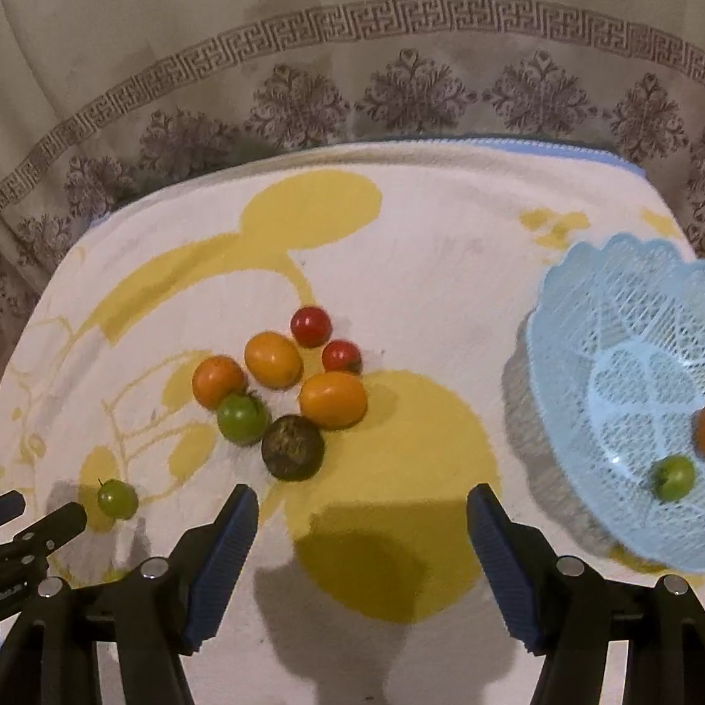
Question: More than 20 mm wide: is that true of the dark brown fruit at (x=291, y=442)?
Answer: yes

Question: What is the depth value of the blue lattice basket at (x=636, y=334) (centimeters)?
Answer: 22.2 cm

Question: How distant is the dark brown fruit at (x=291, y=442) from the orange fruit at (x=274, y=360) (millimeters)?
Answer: 59 mm

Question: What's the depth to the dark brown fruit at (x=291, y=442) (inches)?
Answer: 8.9 in

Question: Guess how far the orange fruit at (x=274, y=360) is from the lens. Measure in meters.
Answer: 0.252 m

